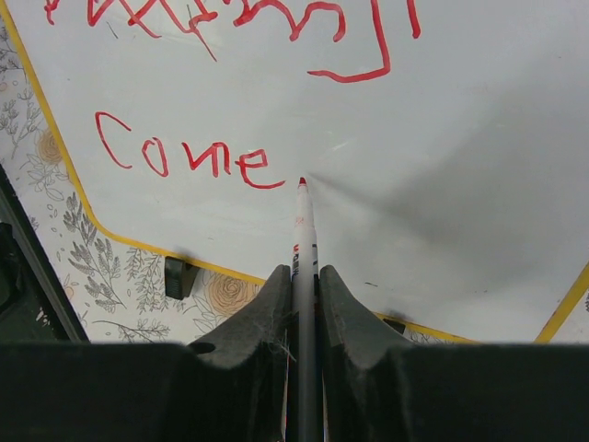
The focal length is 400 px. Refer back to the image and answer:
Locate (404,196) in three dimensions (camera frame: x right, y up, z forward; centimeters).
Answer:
(5.0, 1.1, 18.1)

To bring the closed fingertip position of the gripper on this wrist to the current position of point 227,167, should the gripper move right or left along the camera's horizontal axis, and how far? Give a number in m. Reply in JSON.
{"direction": "left", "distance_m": 0.039}

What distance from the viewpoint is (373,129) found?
0.547ft

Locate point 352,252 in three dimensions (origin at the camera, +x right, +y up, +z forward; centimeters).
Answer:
(3.2, -1.7, 21.5)

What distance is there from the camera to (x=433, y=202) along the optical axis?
0.581ft

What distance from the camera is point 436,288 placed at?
0.208 meters

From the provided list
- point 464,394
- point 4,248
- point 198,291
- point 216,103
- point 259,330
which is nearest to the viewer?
point 464,394

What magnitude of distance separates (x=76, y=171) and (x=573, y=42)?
0.270 m

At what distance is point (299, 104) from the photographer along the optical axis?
172 mm

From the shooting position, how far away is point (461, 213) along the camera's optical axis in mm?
175

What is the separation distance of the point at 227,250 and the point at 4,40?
354mm

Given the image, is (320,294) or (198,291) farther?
(198,291)

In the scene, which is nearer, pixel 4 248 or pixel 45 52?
pixel 45 52

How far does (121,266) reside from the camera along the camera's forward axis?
31.4 centimetres

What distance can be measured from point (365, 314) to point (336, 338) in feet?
0.056

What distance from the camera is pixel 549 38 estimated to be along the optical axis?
0.125 metres

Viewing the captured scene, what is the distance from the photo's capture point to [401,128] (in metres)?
0.162

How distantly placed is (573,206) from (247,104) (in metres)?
0.144

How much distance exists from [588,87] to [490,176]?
4.5cm

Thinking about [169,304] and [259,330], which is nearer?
[259,330]

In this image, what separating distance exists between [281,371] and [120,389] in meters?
0.063

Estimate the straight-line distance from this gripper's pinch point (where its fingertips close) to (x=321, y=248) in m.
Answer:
0.074

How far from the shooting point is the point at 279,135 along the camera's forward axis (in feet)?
0.610

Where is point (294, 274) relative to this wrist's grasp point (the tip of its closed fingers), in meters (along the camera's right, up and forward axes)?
(-0.004, 0.001, -0.007)

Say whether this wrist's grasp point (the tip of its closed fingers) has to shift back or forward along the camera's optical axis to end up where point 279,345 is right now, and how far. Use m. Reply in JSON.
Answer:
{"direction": "back", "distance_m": 0.060}

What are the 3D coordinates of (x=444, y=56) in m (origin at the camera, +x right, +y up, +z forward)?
(0.054, 0.058, 0.140)

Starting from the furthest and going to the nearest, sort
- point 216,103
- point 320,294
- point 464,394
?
1. point 216,103
2. point 320,294
3. point 464,394
